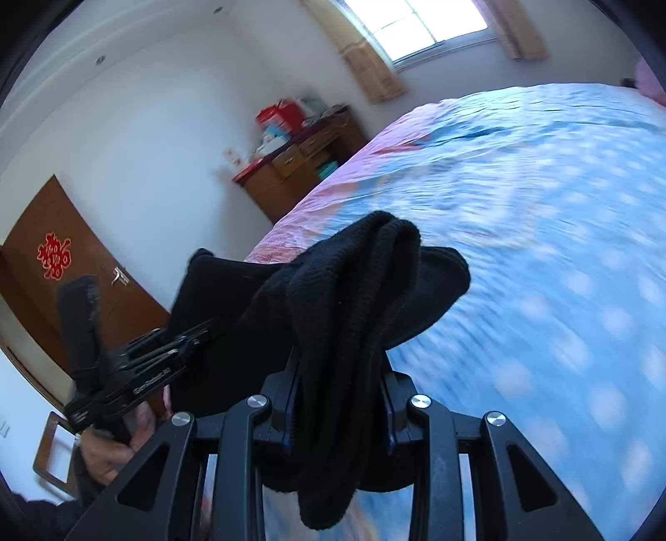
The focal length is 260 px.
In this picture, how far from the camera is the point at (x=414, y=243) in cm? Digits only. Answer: 10.1
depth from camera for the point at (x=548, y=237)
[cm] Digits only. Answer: 20.4
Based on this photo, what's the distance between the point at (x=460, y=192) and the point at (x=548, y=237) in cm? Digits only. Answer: 17.8
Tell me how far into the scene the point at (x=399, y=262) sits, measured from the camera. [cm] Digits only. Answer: 10.1
